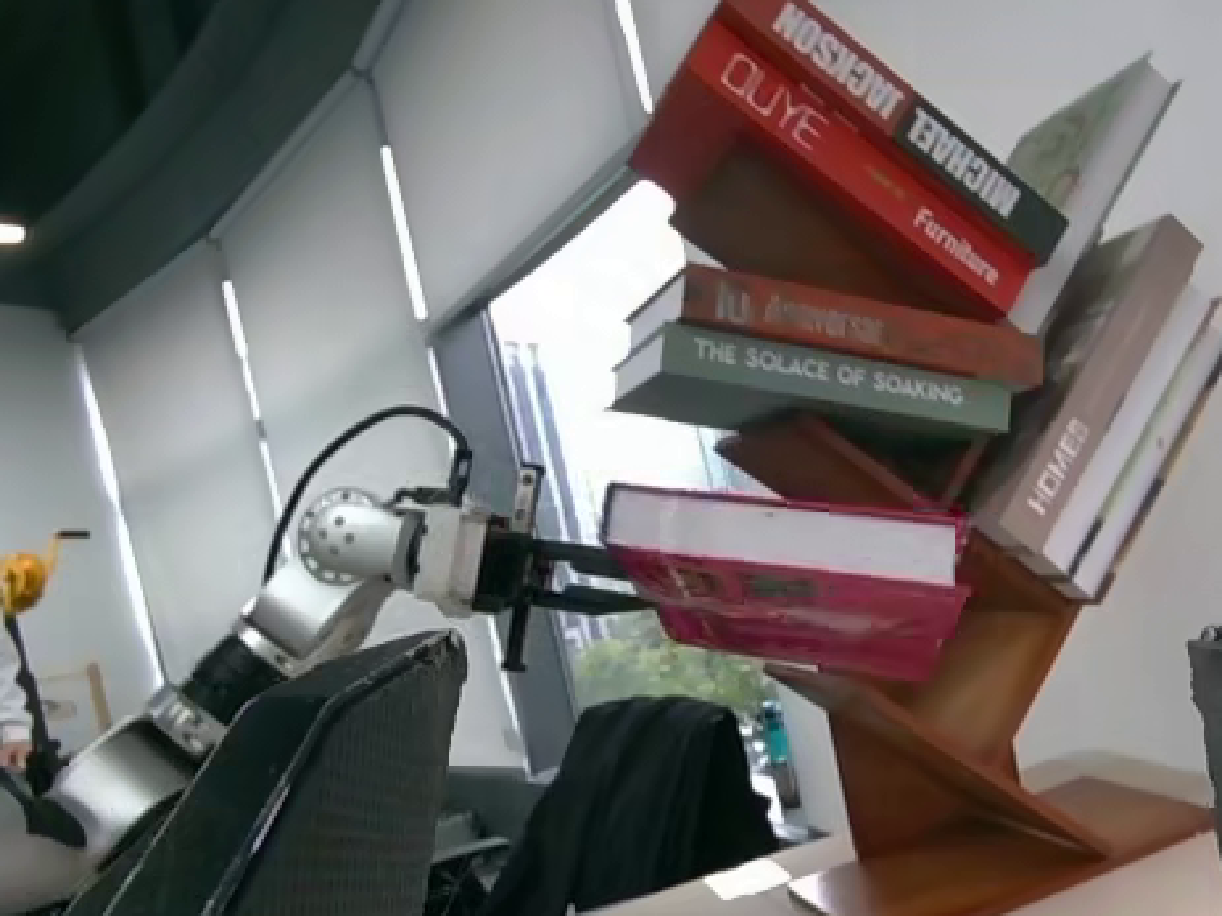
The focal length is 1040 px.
the pink book longest visible dimension (mm) = 177
the pink book depth (from camera) (mm) = 528
